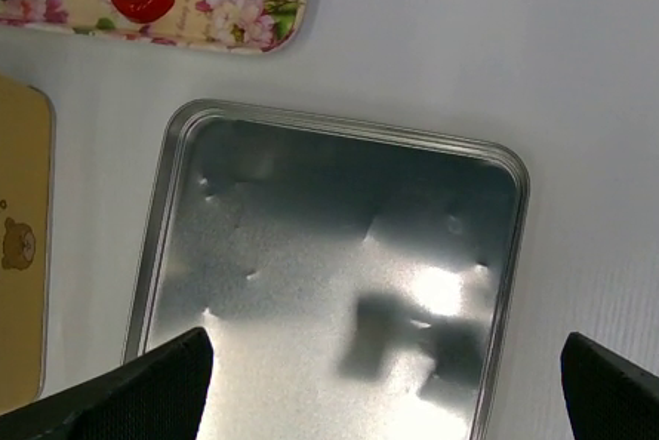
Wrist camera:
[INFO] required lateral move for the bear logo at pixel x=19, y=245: left
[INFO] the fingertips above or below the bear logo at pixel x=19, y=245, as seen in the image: below
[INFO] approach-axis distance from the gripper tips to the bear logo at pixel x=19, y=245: 4.7 inches
